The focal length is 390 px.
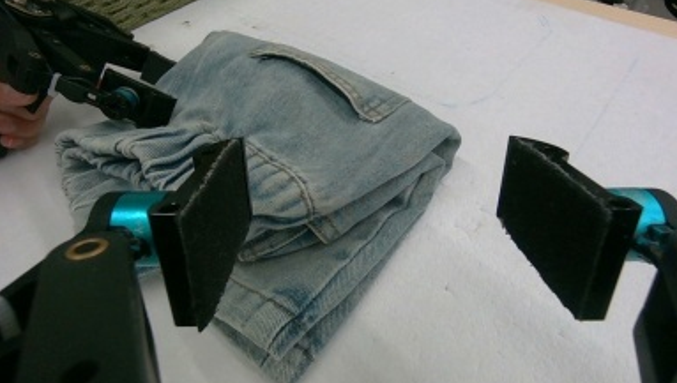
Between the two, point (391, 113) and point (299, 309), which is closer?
point (299, 309)

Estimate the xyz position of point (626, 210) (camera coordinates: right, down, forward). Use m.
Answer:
(0.055, 0.004, 0.072)

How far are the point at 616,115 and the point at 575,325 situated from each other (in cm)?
16.9

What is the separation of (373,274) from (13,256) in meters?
0.205

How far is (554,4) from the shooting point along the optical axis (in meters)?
0.376

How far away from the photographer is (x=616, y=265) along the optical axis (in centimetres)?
7.7

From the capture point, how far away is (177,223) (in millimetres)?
75

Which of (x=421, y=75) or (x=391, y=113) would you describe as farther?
(x=421, y=75)

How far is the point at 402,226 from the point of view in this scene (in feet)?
0.674

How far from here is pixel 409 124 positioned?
0.687ft

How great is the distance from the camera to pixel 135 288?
63 mm

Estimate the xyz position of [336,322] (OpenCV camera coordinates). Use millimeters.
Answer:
(-1, 60, 179)

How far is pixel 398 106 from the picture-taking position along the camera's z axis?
221 mm

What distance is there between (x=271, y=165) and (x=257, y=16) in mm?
269

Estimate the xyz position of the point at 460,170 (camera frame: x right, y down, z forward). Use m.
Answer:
(0.077, -0.013, 0.241)

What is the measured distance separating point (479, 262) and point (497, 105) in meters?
0.135

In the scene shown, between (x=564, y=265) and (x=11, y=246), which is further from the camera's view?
(x=11, y=246)

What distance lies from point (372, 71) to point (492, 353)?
228mm

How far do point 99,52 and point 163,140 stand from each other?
0.123m

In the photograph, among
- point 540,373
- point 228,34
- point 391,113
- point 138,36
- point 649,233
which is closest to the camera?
point 649,233

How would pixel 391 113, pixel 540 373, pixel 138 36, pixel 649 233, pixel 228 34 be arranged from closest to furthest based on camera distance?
1. pixel 649 233
2. pixel 540 373
3. pixel 391 113
4. pixel 228 34
5. pixel 138 36

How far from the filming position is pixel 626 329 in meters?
0.175

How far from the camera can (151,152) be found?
0.188 m
